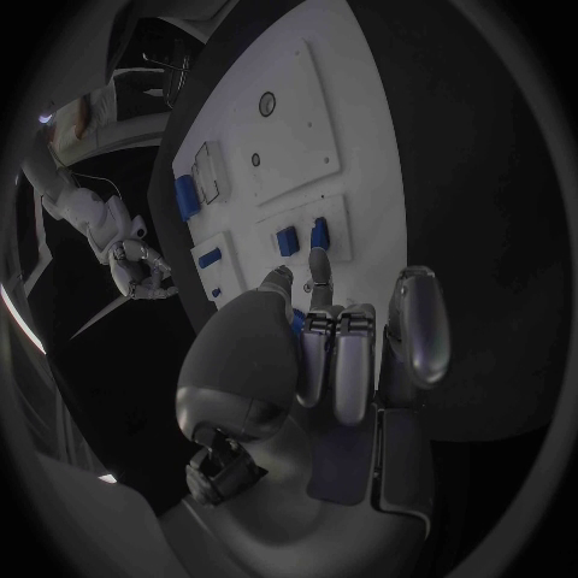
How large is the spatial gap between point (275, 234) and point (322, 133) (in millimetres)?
100

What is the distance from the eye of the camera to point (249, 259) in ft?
0.78

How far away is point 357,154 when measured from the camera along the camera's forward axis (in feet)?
0.37

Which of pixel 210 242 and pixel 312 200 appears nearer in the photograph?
pixel 312 200

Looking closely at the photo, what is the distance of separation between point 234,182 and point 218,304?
0.733ft

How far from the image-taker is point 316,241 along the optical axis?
0.454ft

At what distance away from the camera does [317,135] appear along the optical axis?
116mm

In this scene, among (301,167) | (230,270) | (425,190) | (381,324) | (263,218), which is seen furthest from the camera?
(230,270)

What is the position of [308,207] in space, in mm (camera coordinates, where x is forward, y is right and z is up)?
(148, 16, 64)

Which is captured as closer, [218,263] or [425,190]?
[425,190]

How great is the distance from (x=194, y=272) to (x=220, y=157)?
0.29m

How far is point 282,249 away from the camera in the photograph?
165 millimetres

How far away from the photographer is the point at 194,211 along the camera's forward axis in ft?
0.81

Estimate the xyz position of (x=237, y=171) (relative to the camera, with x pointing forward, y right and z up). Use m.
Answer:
(0.186, -0.071, 0.125)

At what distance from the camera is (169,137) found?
255 mm

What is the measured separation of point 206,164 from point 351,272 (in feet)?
0.73

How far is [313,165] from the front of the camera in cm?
12.9

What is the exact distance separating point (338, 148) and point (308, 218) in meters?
0.06

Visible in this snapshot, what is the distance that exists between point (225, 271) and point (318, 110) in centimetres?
22.9

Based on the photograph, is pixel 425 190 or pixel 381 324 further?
pixel 381 324

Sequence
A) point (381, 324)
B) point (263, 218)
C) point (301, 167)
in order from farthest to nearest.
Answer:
1. point (263, 218)
2. point (381, 324)
3. point (301, 167)

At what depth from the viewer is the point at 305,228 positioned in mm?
159

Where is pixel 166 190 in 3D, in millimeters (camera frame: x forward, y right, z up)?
(339, -345, 220)
